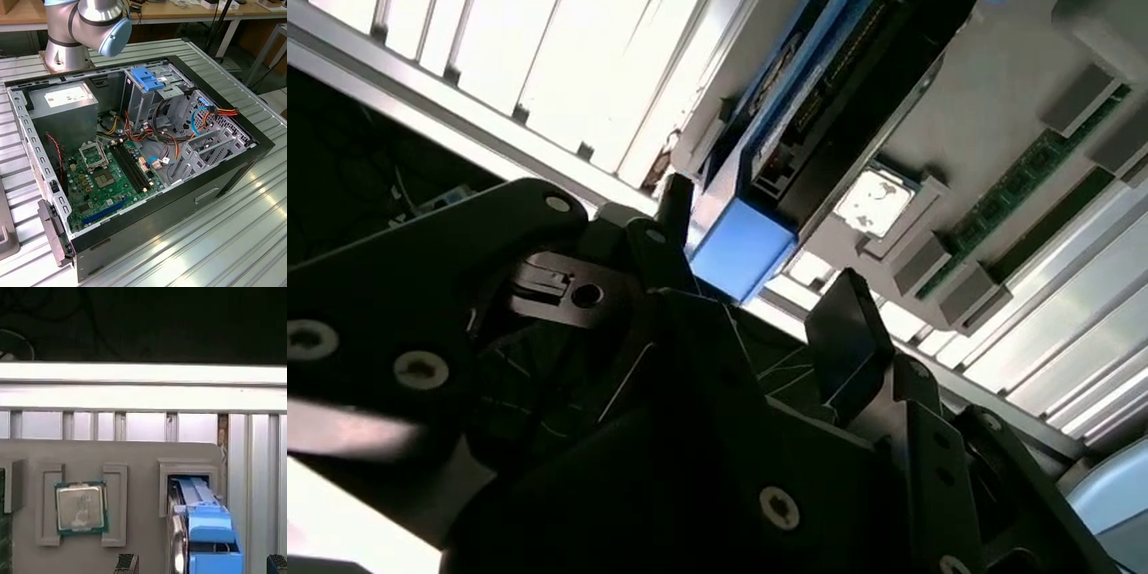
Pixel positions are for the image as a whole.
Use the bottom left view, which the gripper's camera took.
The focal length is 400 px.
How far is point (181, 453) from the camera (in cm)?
30.1
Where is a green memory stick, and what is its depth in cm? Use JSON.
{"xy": [3, 541], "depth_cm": 27.9}
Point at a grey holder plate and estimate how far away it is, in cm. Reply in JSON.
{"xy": [134, 459], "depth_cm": 29.9}
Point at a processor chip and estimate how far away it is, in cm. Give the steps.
Pixel: (81, 506)
Edges: (80, 483), (82, 533)
Size in the image = √((82 - 80)² + (533 - 483)²) = 50 px
Physical size ≈ 3.7 cm
Distance = focal length × physical size / size in the image = 400 × 3.7 / 50 = 29.6 cm
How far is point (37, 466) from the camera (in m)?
0.290
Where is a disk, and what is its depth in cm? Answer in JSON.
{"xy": [206, 548], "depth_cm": 15.1}
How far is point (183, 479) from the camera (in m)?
0.259
